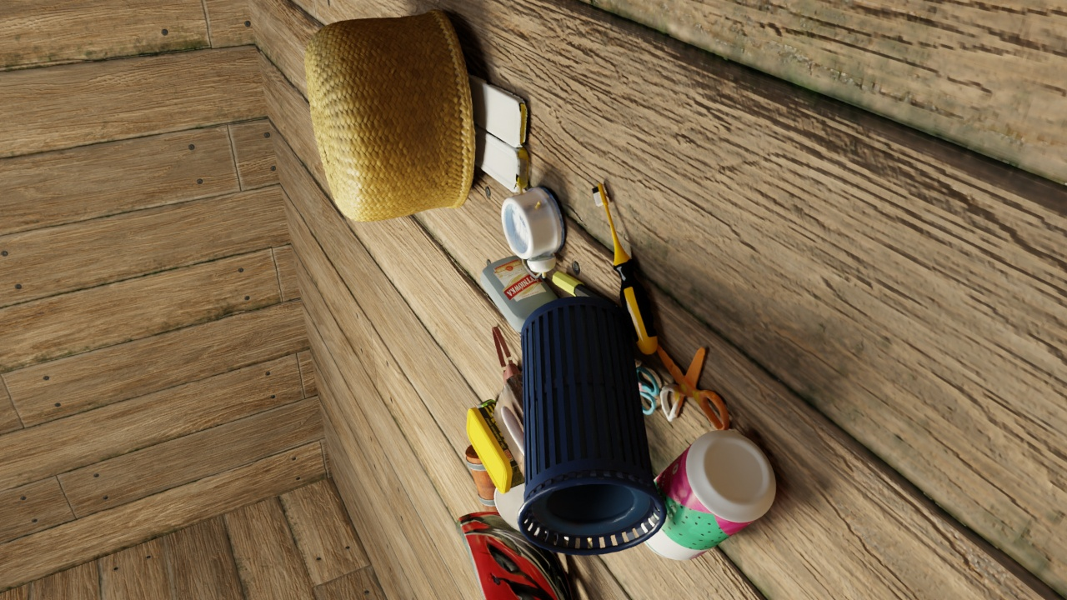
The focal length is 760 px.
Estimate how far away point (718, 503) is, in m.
0.72
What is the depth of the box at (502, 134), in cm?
105.8
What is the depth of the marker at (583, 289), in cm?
93.5
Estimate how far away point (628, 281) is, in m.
0.82
